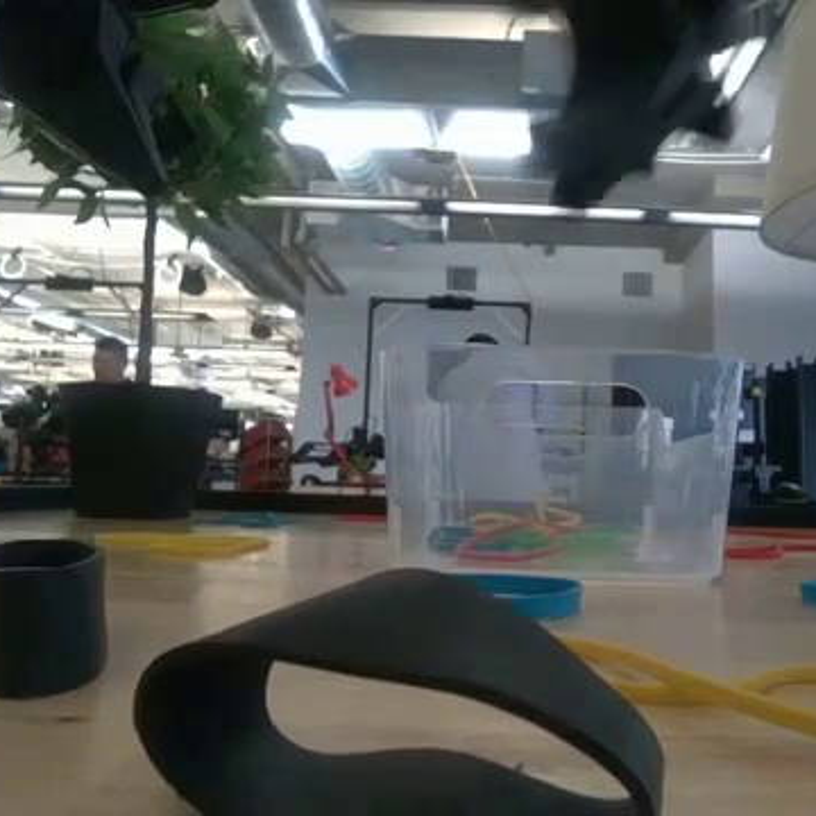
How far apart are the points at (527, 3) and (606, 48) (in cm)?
7.2
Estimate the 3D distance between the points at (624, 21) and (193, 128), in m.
0.266
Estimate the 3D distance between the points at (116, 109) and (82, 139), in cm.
1.9
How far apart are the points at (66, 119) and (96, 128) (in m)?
0.011
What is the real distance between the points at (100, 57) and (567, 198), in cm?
20.1
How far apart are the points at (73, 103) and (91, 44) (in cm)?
2.5
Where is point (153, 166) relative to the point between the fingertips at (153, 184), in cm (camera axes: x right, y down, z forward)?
0.2, -0.6, -0.5
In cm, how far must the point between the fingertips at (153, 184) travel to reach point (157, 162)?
1.1
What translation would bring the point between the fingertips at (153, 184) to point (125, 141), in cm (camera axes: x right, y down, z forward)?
-0.8, -1.6, -0.7
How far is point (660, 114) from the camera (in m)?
0.295
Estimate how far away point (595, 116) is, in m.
0.284
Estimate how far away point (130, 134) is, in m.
0.309
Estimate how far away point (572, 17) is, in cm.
27.5
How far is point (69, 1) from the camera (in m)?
0.293
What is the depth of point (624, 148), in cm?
28.4
